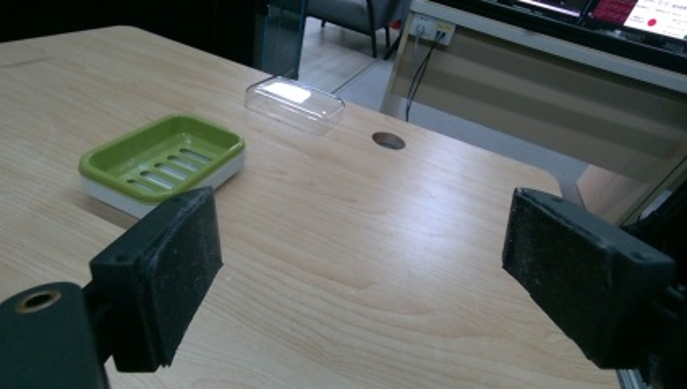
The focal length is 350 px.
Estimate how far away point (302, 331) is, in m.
0.245
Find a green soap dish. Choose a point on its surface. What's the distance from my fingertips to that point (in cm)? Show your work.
Where the fingertips would meet: pixel (370, 214), depth ≈ 11.2 cm
Green soap dish: pixel (182, 154), depth ≈ 36.3 cm
Forward = object depth - fingertip depth = 36.3 - 11.2 = 25.1 cm
Right of the fingertips ≈ -17.5 cm
Down from the fingertips ≈ -4.7 cm
Total distance = √(forward² + right² + down²) = √(25.1² + (-17.5)² + (-4.7)²) = 31.0 cm
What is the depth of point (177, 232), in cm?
7.2
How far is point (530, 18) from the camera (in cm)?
128.9
